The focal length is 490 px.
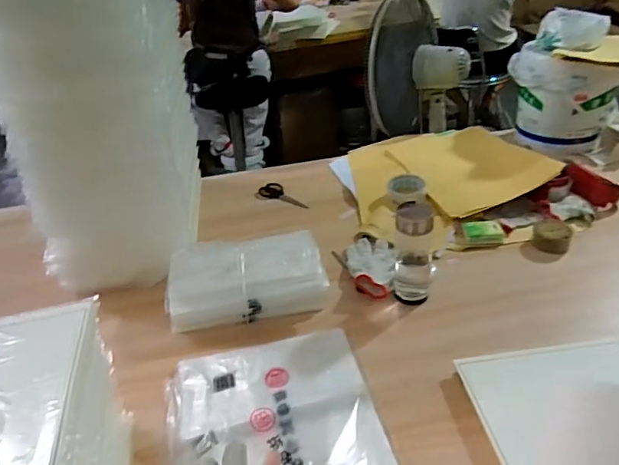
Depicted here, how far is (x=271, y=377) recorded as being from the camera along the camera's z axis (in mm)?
792

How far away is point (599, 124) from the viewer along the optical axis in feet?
4.16

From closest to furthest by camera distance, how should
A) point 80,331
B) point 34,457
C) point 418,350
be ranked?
point 34,457, point 80,331, point 418,350

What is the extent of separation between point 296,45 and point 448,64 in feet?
4.56

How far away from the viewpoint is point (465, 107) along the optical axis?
262.4 cm

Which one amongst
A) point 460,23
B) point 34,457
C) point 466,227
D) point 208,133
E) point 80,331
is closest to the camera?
point 34,457

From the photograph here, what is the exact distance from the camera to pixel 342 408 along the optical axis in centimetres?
73.1

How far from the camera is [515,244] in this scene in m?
1.04

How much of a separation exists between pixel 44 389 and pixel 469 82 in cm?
228.3

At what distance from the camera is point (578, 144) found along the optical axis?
1.30 m

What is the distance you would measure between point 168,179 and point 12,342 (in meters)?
0.44

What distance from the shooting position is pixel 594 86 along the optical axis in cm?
121.7

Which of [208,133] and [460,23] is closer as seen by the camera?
[460,23]

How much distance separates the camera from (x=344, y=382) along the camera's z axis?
2.527 feet

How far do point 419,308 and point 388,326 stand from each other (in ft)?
0.24

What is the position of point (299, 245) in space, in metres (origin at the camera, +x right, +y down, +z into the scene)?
(-0.019, 0.025, 0.922)

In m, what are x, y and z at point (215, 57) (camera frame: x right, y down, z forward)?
(-0.430, -0.798, 2.218)

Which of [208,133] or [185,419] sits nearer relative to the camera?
[185,419]

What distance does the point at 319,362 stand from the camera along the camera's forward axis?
811 mm

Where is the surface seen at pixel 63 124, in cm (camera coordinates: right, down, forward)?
(-42.4, -18.6, 82.4)

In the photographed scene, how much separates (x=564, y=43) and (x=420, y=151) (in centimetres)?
42.9

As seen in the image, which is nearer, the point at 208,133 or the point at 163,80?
the point at 163,80

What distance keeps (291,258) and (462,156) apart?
0.59 meters
